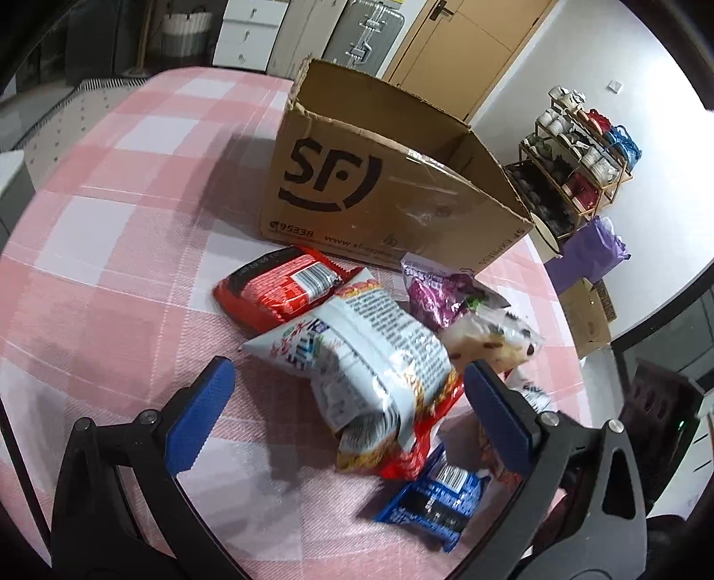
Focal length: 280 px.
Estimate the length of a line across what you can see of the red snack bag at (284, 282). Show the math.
Physical span ≈ 8.2 cm
Endpoints: (227, 313), (329, 260)
Span in the image = √((329 − 227)² + (313 − 260)²) = 115 px
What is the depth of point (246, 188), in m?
0.259
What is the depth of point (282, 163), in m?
0.170
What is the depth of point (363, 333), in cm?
11.4
